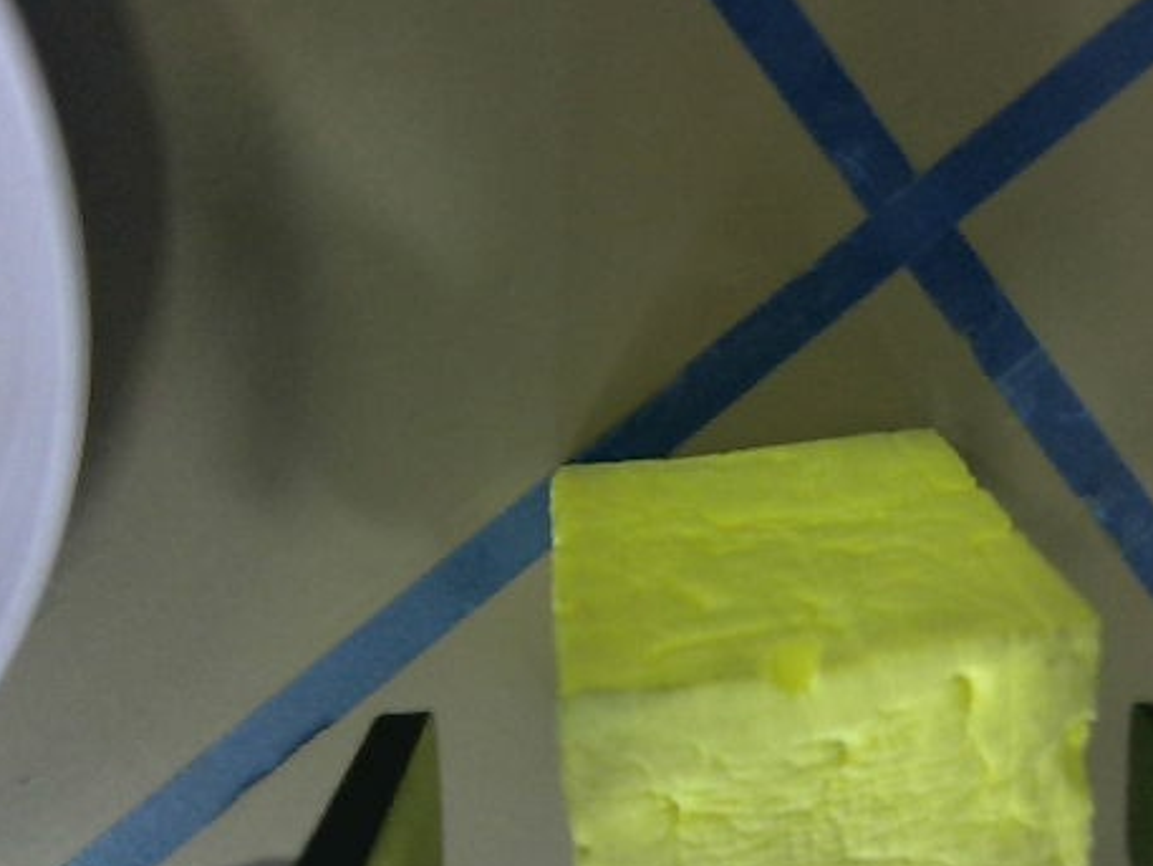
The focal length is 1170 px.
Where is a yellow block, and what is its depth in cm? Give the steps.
Location: (813, 710)
Edges: (558, 676), (1098, 676)
Apparent span = 1098 − 558 = 540 px
Physical span ≈ 6.1 cm
Depth = focal length × physical span ÷ apparent span = 1170 × 6.1 ÷ 540 = 13.2 cm
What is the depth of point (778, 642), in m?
0.133
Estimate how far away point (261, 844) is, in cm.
19.0
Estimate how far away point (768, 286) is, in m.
0.179
